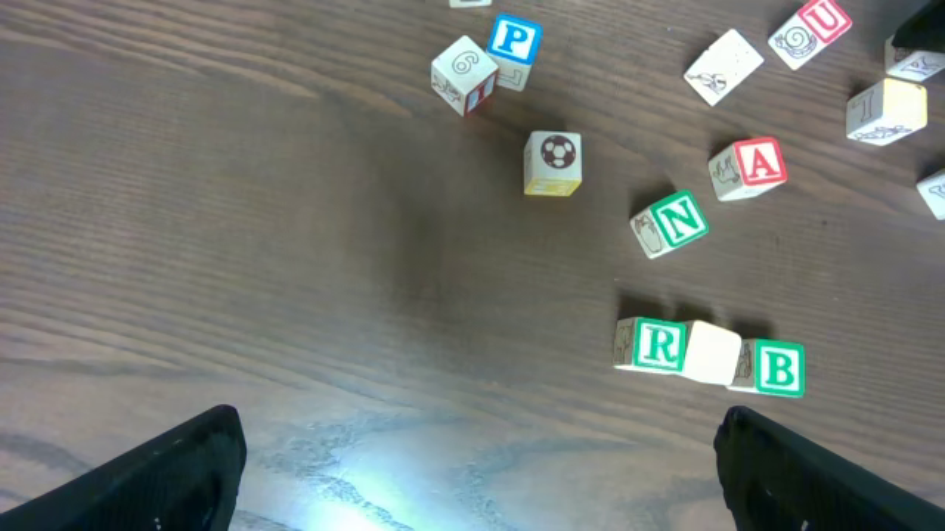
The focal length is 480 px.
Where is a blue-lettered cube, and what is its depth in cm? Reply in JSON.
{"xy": [517, 34], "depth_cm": 29.6}
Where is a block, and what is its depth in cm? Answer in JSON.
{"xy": [727, 64], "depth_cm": 30.6}
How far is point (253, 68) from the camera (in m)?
0.31
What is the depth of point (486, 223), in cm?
30.3
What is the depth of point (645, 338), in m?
0.27
